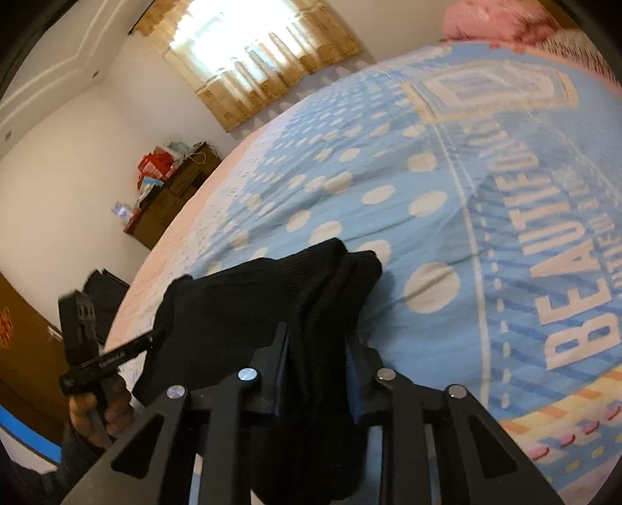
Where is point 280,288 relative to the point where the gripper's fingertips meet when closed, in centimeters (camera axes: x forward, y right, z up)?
(1.6, -2.2, 2.3)

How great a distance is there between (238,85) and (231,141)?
0.659m

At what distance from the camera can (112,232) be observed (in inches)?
64.74

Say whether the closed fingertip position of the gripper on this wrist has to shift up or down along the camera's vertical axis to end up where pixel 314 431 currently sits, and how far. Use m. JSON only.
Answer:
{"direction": "down", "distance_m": 0.037}

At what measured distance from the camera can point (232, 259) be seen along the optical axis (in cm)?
27.7

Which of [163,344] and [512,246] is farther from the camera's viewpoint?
[163,344]

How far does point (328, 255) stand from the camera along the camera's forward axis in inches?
5.19

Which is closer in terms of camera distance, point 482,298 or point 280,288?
point 482,298

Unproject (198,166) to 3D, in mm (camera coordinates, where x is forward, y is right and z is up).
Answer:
(2053, -1168, 1016)

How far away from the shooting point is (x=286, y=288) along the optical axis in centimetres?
14.2

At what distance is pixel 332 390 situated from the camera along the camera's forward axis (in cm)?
9.7

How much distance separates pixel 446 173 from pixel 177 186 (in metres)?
2.257

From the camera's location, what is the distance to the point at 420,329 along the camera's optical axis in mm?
103

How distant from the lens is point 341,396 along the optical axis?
0.317 ft

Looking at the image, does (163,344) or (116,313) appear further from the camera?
(116,313)

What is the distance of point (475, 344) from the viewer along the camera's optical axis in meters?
0.082

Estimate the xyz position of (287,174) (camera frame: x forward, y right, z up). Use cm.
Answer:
(35.0, -4.1, 14.4)

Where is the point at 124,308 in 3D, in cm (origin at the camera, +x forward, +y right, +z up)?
(53.4, -56.2, -12.2)

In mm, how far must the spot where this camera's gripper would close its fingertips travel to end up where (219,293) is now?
94

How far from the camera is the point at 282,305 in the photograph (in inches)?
5.56

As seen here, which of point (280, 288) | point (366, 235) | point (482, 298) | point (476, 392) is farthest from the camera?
point (366, 235)

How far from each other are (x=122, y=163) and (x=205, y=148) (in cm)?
97.7

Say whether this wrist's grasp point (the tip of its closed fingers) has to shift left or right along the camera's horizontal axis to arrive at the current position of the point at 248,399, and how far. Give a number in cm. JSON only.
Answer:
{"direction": "left", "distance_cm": 2.3}

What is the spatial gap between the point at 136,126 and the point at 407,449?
10.795 feet

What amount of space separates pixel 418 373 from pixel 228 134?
104.38 inches

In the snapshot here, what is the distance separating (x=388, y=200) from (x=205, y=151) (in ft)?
8.492

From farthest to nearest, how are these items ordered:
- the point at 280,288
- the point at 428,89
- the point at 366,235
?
the point at 428,89, the point at 366,235, the point at 280,288
